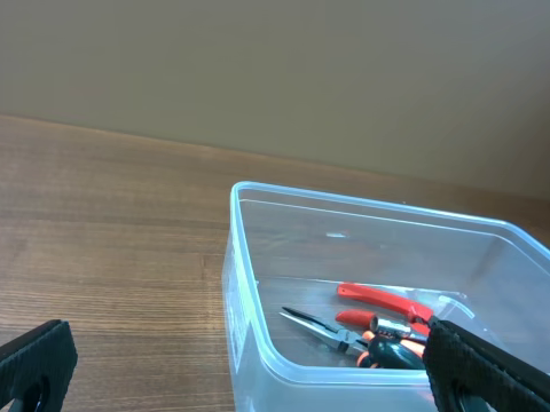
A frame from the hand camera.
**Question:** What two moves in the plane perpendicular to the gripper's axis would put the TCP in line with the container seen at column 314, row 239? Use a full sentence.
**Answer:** Aligning the claw with the container seen at column 314, row 239 in the gripper's frame takes 60 mm right and 112 mm down.

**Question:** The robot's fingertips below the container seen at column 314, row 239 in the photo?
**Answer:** Yes.

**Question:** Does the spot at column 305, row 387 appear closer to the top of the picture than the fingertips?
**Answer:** No.

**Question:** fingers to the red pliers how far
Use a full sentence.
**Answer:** Distance from the claw tips to the red pliers is estimated at 289 mm.

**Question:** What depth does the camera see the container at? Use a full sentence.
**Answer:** The z-distance from the camera to the container is 357 mm.

